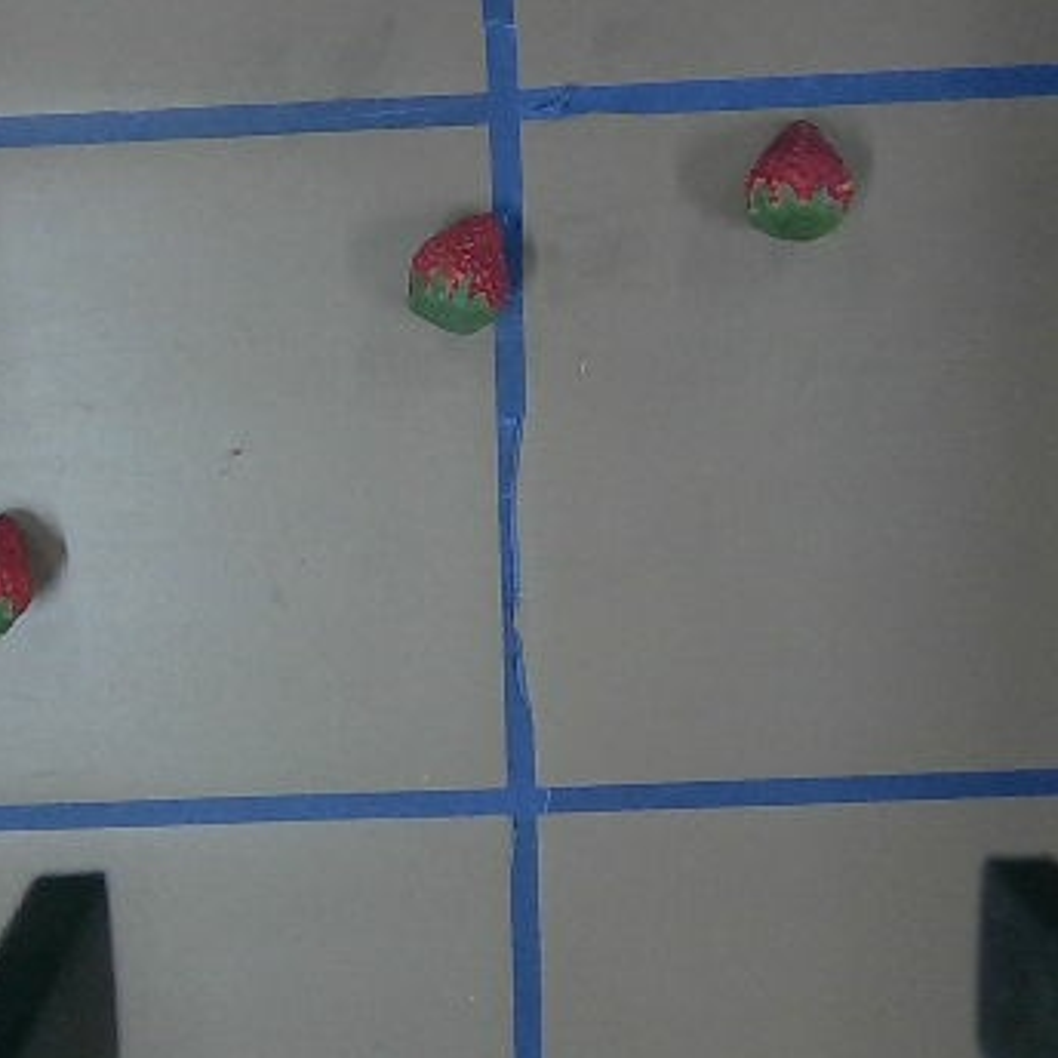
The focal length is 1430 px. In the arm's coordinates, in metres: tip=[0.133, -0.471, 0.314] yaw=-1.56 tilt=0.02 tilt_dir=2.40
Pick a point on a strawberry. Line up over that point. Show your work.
Strawberry: at (798, 182)
Going straight down, the gripper lands at: (489, 444)
Offset right in the picture ≈ 0.093 m
Offset up in the picture ≈ 0.084 m
Picture right, in the arm's axes = (cos(yaw), sin(yaw)) = (cos(-1.56), sin(-1.56)) = (0.011, -1.000)
Picture up, in the arm's axes = (-sin(yaw), cos(yaw)) = (1.000, 0.011)
Move = offset right × picture right + offset up × picture up = 0.093 × (0.011, -1.000) + 0.084 × (1.000, 0.011) = (0.085, -0.092) m
New position = tip + move = (0.133, -0.471) + (0.085, -0.092) = (0.218, -0.563) m
Distance to move = √(0.085² + (-0.092)²) = 0.125 m
Lined up before the move (within 0.02 m)? 0.125 ≥ 0.02, so no
